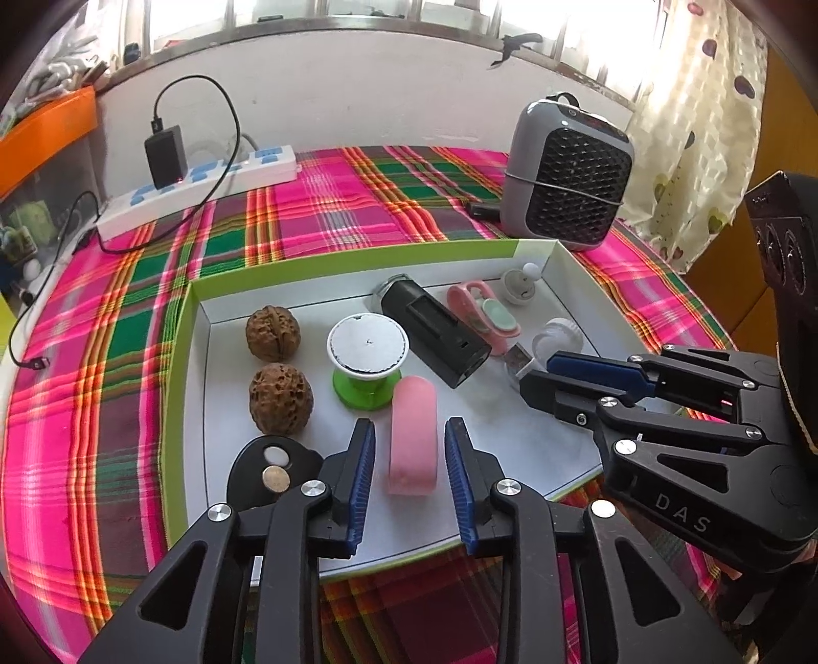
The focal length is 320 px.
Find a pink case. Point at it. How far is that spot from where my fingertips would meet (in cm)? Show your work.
Where the fingertips would meet: at (408, 429), depth ≈ 13.1 cm
Pink case: at (413, 434), depth ≈ 10.7 cm
Forward = object depth − fingertip depth = 10.7 − 13.1 = -2.4 cm
Right of the fingertips ≈ 0.2 cm
Down from the fingertips ≈ -0.4 cm
Straight-line distance = √(forward² + right² + down²) = √((-2.4)² + 0.2² + (-0.4)²) = 2.4 cm
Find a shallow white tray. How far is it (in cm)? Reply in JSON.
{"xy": [568, 270], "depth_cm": 19.7}
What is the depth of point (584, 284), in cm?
18.5
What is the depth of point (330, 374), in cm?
15.3
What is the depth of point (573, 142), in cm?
17.7
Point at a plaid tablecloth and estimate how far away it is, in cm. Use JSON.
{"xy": [333, 204], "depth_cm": 26.6}
